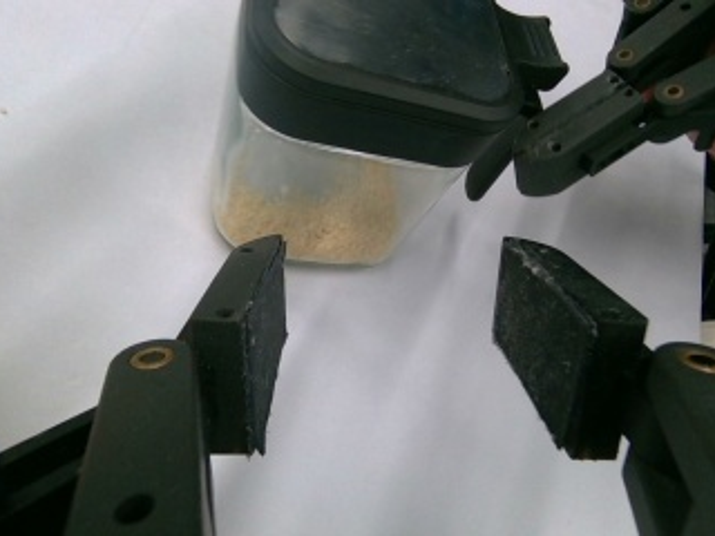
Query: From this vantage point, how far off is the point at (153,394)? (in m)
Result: 0.063m
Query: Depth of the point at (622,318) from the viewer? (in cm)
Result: 7.1cm
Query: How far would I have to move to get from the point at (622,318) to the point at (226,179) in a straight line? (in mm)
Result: 121mm
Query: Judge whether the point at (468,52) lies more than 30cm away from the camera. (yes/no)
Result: No
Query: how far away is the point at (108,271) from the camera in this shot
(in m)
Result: 0.158m
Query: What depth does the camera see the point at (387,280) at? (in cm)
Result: 19.7cm
